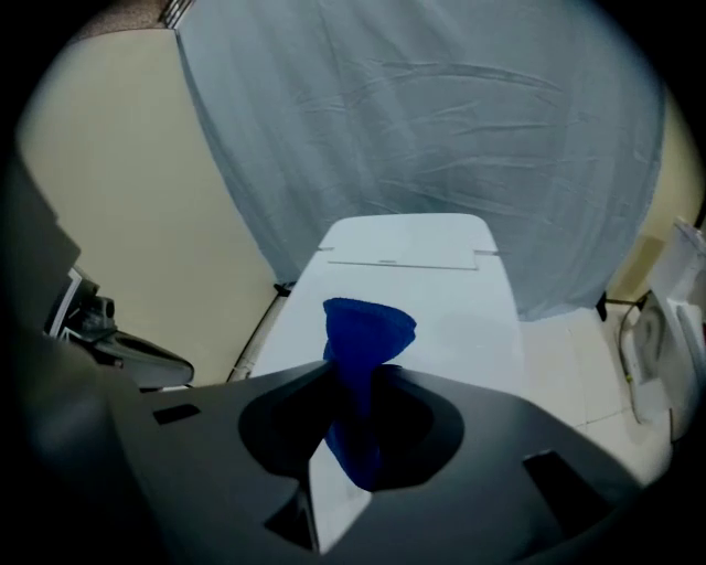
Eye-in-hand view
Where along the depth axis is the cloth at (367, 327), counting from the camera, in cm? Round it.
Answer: Approximately 11cm.
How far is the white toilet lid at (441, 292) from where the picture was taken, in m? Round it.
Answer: Estimated at 0.25m.
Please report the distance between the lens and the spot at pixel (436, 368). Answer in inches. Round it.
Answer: The depth is 7in.
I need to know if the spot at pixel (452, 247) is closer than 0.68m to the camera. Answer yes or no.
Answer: Yes
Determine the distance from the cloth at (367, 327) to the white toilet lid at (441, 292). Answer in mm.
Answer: Estimated: 191mm.
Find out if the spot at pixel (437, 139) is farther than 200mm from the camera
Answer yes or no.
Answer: Yes
